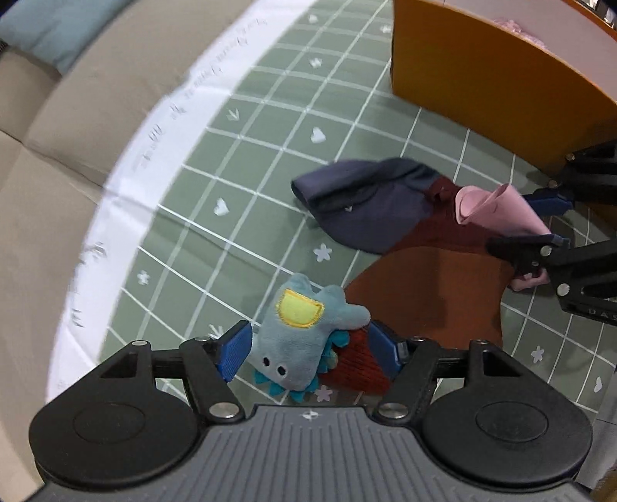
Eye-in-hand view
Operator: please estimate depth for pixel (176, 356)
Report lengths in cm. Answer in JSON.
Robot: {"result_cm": 8.2}
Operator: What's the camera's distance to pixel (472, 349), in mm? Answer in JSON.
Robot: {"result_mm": 80}
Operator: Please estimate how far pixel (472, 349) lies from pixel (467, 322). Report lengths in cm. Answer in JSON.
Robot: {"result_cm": 10.7}
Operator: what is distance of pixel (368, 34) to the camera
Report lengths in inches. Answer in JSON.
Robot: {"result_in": 9.7}
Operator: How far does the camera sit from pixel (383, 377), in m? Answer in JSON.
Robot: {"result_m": 0.174}
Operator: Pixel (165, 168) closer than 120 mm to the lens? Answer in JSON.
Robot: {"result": false}
